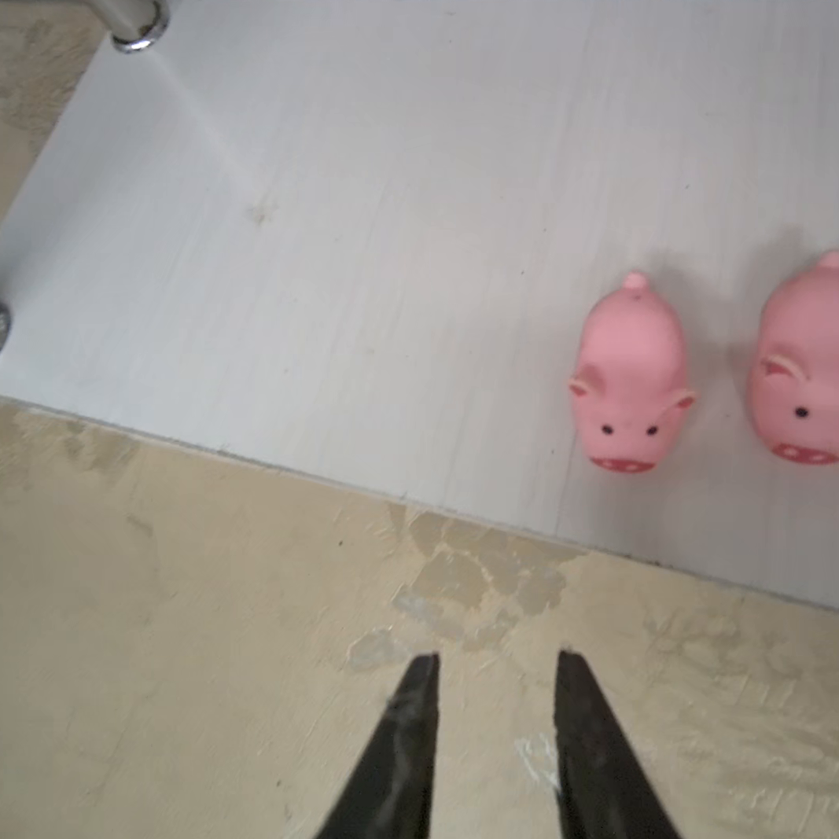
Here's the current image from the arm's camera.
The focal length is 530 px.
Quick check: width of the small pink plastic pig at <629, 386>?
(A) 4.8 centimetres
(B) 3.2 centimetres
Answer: (B) 3.2 centimetres
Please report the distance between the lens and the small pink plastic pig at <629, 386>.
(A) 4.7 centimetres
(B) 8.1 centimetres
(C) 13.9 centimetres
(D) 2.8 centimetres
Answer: (C) 13.9 centimetres
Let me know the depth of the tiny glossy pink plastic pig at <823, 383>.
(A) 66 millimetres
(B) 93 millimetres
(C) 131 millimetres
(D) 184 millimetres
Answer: (C) 131 millimetres
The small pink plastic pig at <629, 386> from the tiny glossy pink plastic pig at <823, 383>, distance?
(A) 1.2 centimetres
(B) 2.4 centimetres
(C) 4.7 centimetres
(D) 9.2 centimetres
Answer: (C) 4.7 centimetres
